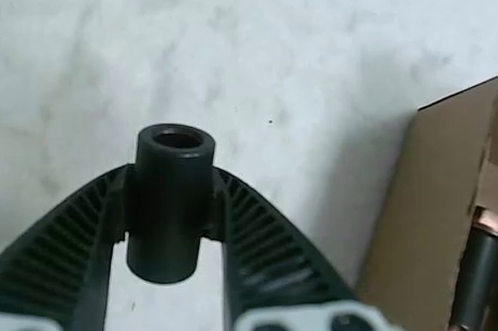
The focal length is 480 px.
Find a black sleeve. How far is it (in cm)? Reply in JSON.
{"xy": [171, 201], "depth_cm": 11.8}
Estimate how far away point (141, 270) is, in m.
0.125
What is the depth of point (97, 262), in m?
0.095
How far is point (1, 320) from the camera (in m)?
0.075
